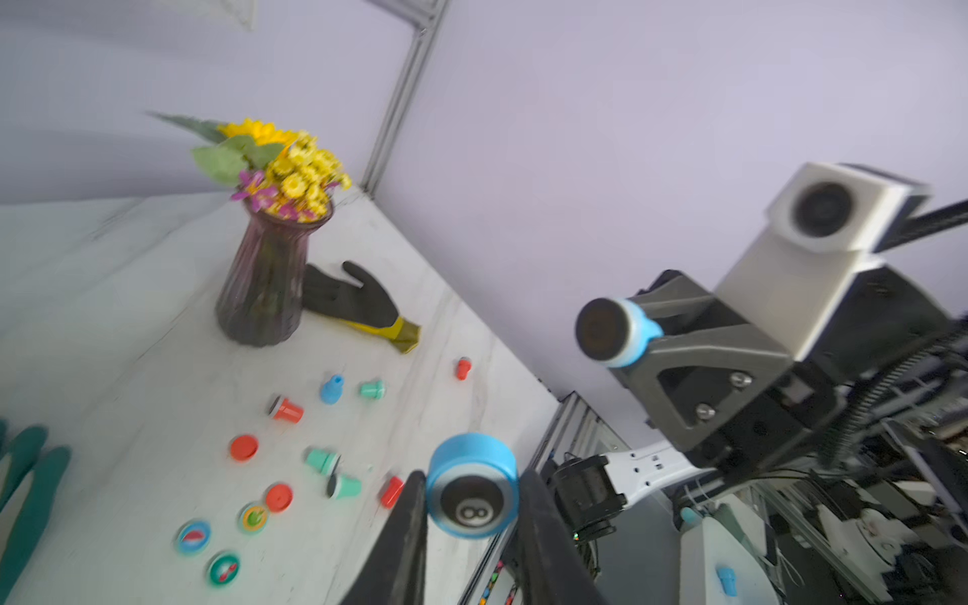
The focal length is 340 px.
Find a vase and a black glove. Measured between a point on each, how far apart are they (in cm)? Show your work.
Vase: pixel (260, 299), depth ≈ 42.5 cm
Black glove: pixel (361, 305), depth ≈ 60.0 cm
Difference across the image ≈ 6.8 cm
Depth difference = 60.0 - 42.5 = 17.5 cm
Total distance = sqrt(difference across the image^2 + depth difference^2) = sqrt(6.8^2 + 17.5^2) = 18.8 cm
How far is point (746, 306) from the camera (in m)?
0.188
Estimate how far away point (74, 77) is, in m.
0.409
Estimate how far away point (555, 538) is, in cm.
7.0
